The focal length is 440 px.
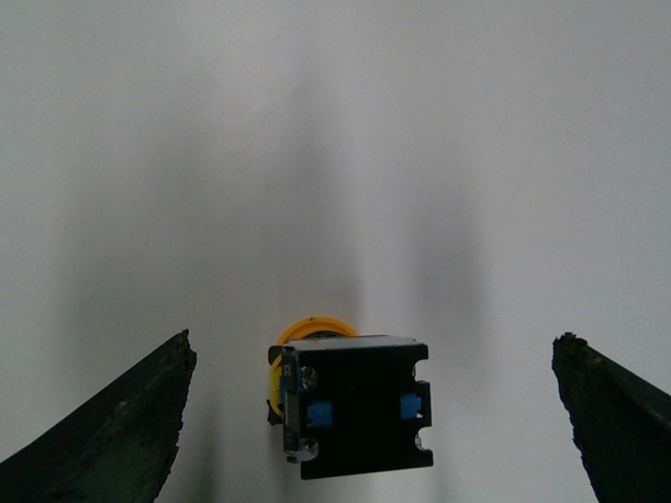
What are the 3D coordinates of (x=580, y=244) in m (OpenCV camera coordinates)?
(0.121, -0.003, 0.216)

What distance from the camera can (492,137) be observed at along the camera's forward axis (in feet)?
0.701

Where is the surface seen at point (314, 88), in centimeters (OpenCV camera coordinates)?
(-0.9, -7.3, 19.6)

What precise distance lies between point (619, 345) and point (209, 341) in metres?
0.193

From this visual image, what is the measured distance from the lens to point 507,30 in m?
0.226

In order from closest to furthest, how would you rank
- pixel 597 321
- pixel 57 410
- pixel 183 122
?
pixel 57 410 < pixel 183 122 < pixel 597 321

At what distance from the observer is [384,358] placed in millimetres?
105

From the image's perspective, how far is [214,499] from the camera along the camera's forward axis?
0.526ft

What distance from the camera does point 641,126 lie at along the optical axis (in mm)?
237

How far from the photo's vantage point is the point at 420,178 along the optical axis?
0.201 meters

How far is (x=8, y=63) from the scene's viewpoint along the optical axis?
169mm

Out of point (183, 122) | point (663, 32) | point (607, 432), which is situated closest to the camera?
point (607, 432)

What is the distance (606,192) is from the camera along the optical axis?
0.225m

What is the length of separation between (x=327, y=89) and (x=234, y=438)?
0.499 ft

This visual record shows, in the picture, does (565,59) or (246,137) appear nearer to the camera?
(246,137)

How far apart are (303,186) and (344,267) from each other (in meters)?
0.039

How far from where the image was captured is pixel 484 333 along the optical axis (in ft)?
0.645

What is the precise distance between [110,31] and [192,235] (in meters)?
0.092

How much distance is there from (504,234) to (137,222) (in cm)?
16.1

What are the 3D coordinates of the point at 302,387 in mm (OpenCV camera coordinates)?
(-8, 31, 100)

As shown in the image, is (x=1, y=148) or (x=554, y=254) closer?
(x=1, y=148)

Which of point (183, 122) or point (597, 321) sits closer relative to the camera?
point (183, 122)

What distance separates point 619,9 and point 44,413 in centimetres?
33.9
